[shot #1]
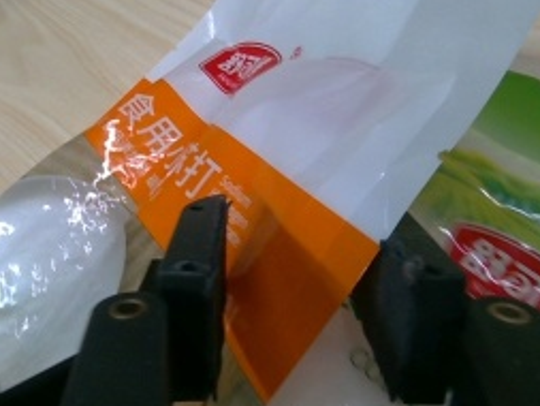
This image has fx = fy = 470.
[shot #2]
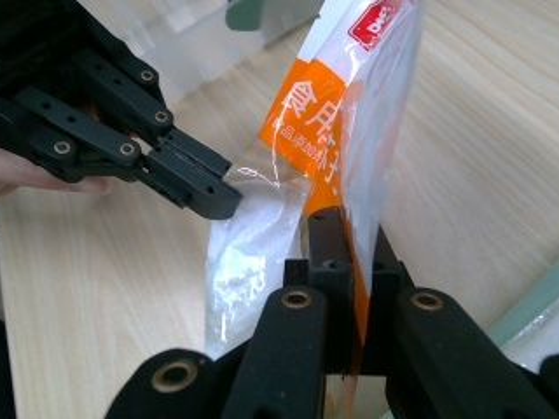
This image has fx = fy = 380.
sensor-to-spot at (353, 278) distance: 3.1 in
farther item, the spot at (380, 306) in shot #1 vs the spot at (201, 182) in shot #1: the spot at (201, 182) in shot #1
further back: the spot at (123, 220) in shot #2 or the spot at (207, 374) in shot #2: the spot at (123, 220) in shot #2
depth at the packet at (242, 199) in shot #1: 4.2 in
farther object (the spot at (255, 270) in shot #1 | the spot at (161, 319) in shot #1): the spot at (255, 270) in shot #1
